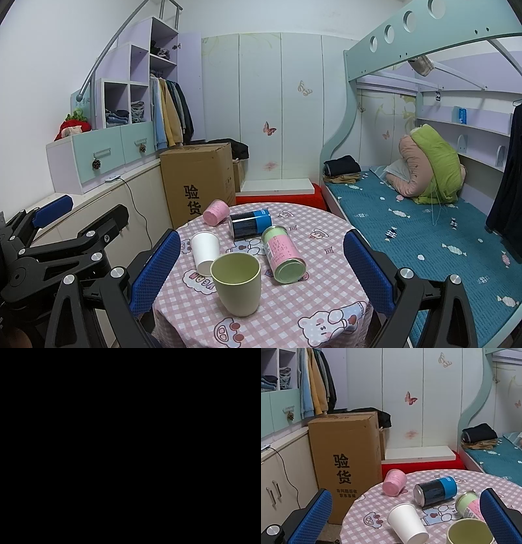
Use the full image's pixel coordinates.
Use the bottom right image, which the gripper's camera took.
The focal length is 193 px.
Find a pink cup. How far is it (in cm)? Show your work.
Pixel: (395, 482)
Edge pixels: (389, 496), (400, 470)
Span in pixels = √((400 − 389)² + (496 − 470)²) = 28 px
Actual span ≈ 8.9 cm
Distance from the camera = focal length × actual span / span in pixels = 193 × 8.9 / 28 = 61.3 cm
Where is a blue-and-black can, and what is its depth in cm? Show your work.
Pixel: (435, 491)
Edge pixels: (414, 498), (457, 485)
Span in pixels = √((457 − 414)² + (498 − 485)²) = 45 px
Actual span ≈ 12.6 cm
Distance from the camera = focal length × actual span / span in pixels = 193 × 12.6 / 45 = 54.0 cm
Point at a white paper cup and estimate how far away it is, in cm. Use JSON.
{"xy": [408, 526], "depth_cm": 36.7}
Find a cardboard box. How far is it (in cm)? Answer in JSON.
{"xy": [346, 460], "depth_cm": 122.8}
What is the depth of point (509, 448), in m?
1.70
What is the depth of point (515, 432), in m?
1.99
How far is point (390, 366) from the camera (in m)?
1.78
